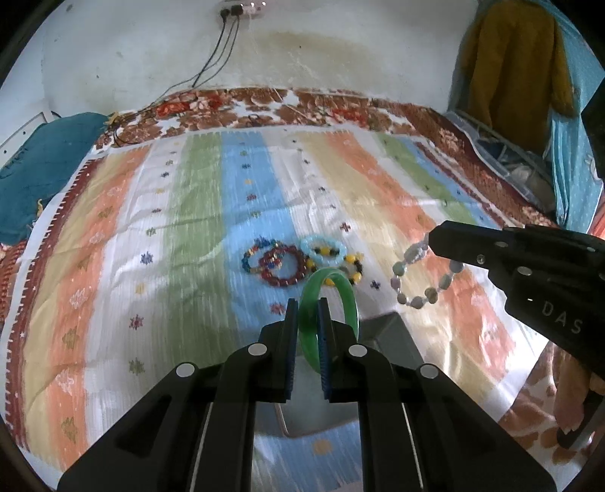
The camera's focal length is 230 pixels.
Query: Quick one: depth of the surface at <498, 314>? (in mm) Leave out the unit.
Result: 311
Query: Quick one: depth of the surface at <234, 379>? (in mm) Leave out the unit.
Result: 61
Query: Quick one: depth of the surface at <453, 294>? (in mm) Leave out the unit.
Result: 336
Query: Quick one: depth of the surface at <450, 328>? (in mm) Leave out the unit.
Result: 293
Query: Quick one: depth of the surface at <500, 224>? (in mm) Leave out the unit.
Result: 530
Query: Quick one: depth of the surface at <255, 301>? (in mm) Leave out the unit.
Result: 289
